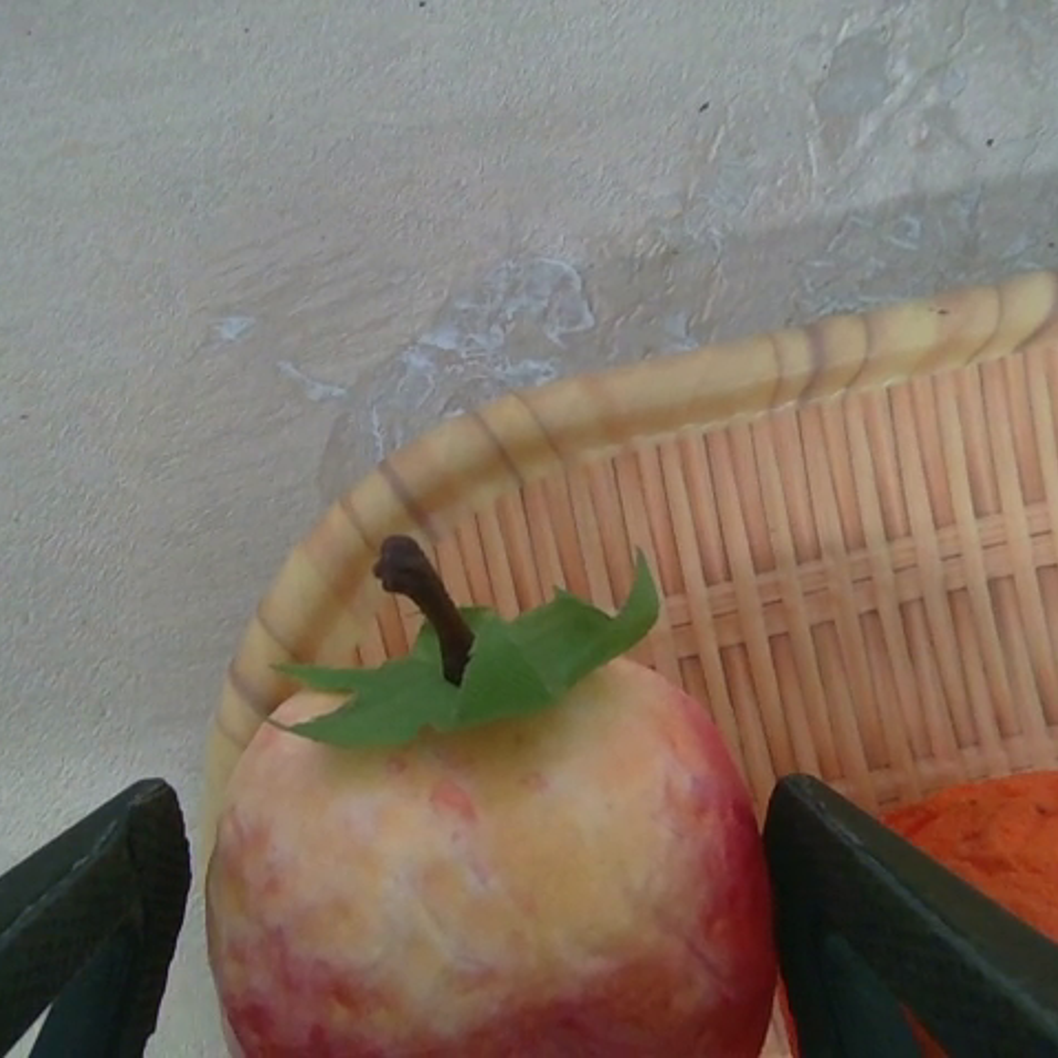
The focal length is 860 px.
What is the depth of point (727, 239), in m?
0.144
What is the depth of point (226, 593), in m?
0.140
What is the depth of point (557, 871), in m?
0.071
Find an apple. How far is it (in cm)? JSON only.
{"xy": [537, 882], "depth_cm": 7.1}
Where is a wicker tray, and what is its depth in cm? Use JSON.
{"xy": [900, 515], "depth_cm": 12.1}
